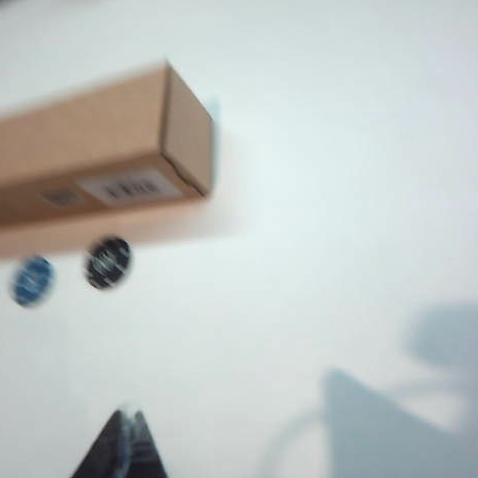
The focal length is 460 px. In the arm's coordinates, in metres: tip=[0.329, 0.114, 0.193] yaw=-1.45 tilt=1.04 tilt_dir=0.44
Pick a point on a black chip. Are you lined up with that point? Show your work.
Black chip: at (107, 261)
Spot straight below the gripper: (311, 427)
Error right in the picture ≈ -0.128 m
Error up in the picture ≈ 0.103 m
Picture right, in the arm's axes = (cos(yaw), sin(yaw)) = (cos(-1.45), sin(-1.45)) = (0.121, -0.993)
Picture up, in the arm's axes = (-sin(yaw), cos(yaw)) = (0.993, 0.121)
Move = error right × picture right + error up × picture up = -0.128 × (0.121, -0.993) + 0.103 × (0.993, 0.121) = (0.087, 0.140) m
Goal = tip + move = (0.329, 0.114) + (0.087, 0.140) = (0.416, 0.254) m
Length of the move = √(0.087² + 0.140²) = 0.165 m
Lined up (within 0.02 m)? 0.165 ≥ 0.02, so no
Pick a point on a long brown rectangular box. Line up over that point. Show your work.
Long brown rectangular box: at (44, 156)
Spot straight below the gripper: (311, 427)
Error right in the picture ≈ -0.137 m
Error up in the picture ≈ 0.156 m
Picture right, in the arm's axes = (cos(yaw), sin(yaw)) = (cos(-1.45), sin(-1.45)) = (0.121, -0.993)
Picture up, in the arm's axes = (-sin(yaw), cos(yaw)) = (0.993, 0.121)
Move = error right × picture right + error up × picture up = -0.137 × (0.121, -0.993) + 0.156 × (0.993, 0.121) = (0.138, 0.155) m
Goal = tip + move = (0.329, 0.114) + (0.138, 0.155) = (0.467, 0.269) m
Length of the move = √(0.138² + 0.155²) = 0.208 m
Lined up before the move (within 0.02 m)? 0.208 ≥ 0.02, so no
